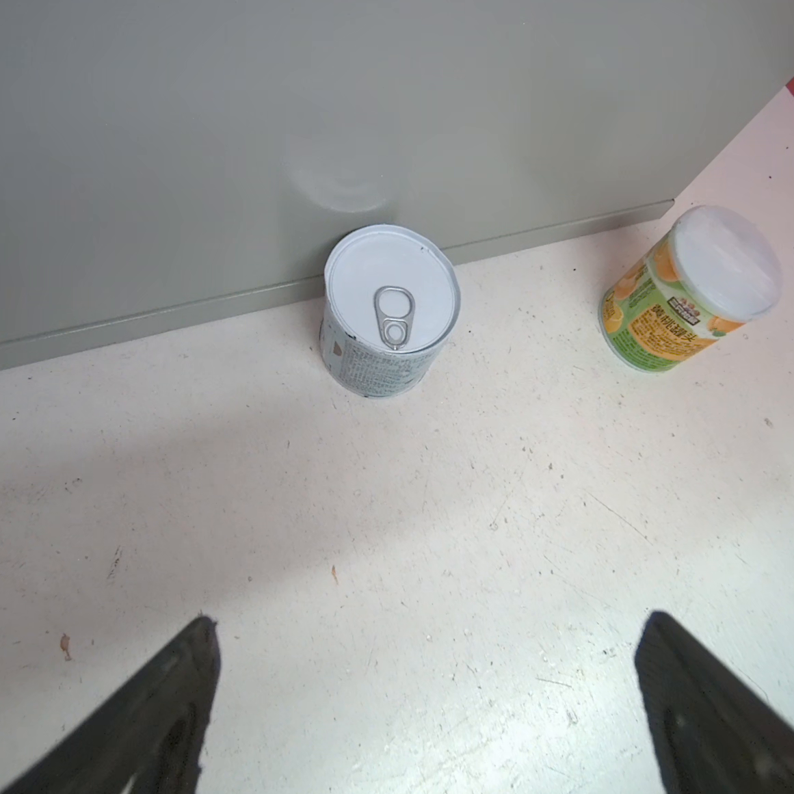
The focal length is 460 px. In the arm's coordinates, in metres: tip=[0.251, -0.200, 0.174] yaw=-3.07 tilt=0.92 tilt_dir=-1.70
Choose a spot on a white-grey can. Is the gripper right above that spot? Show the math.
White-grey can: pixel (391, 281)
Going straight down, the gripper lands at: (339, 625)
Offset right in the picture ≈ 0.010 m
Offset up in the picture ≈ 0.157 m
Picture right, in the arm's axes = (cos(yaw), sin(yaw)) = (cos(-3.07), sin(-3.07)) = (-0.997, -0.072)
Picture up, in the arm's axes = (-sin(yaw), cos(yaw)) = (0.072, -0.997)
Move = offset right × picture right + offset up × picture up = 0.010 × (-0.997, -0.072) + 0.157 × (0.072, -0.997) = (0.001, -0.157) m
New position = tip + move = (0.251, -0.200) + (0.001, -0.157) = (0.252, -0.357) m
Length of the move = √(0.001² + (-0.157)²) = 0.157 m
Lined up (within 0.02 m)? 0.157 ≥ 0.02, so no
